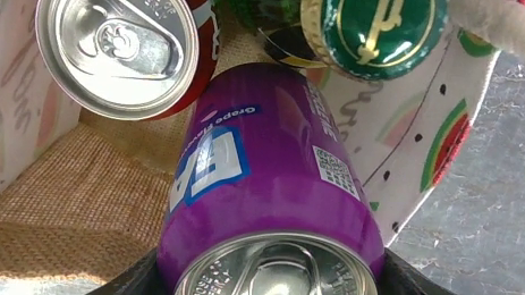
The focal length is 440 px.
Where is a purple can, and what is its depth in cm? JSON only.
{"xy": [270, 251], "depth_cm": 10.7}
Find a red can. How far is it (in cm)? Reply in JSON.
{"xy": [95, 91], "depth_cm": 15.7}
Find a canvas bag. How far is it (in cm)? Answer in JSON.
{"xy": [66, 196], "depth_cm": 19.2}
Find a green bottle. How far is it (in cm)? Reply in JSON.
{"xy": [355, 6], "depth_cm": 8.3}
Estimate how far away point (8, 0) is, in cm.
13.7
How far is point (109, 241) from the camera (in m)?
0.17
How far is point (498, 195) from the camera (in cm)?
32.8
